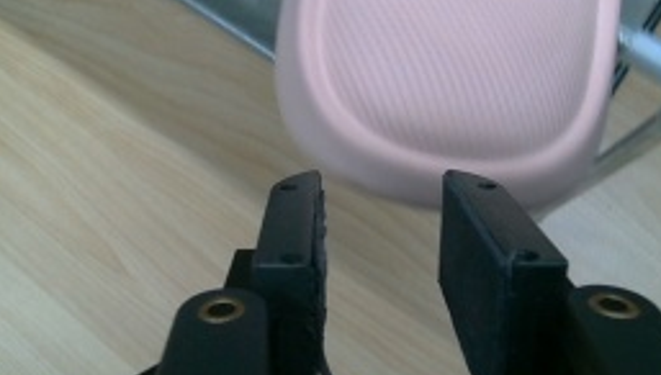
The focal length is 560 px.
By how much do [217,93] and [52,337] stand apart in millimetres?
182

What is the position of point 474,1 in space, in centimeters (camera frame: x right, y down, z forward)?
(4.3, -5.6, 16.6)

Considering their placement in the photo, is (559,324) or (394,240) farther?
(394,240)

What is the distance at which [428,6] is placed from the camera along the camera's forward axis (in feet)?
0.544

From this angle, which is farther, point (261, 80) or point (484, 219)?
point (261, 80)

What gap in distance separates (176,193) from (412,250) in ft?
0.505

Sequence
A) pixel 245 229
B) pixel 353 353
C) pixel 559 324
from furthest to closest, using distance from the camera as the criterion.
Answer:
pixel 245 229 > pixel 353 353 > pixel 559 324

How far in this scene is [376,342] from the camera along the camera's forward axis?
0.330 meters

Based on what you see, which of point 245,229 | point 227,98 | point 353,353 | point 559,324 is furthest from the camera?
point 227,98

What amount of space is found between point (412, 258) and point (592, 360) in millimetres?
281

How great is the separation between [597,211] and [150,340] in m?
0.285

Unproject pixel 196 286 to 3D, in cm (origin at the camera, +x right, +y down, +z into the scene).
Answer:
(-8.1, 6.0, 34.2)

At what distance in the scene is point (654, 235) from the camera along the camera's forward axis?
0.343 meters

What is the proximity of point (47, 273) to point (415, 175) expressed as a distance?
286 mm

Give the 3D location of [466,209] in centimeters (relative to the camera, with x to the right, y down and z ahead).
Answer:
(2.2, 0.4, 9.2)

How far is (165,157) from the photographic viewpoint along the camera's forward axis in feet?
1.195

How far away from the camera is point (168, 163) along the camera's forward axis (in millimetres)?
364

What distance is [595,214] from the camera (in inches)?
13.68

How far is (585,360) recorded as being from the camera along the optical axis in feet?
0.215

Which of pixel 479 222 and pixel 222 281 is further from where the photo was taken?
pixel 222 281

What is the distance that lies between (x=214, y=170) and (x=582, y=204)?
9.24 inches

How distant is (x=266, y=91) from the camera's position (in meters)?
0.375

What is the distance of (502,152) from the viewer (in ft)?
0.496
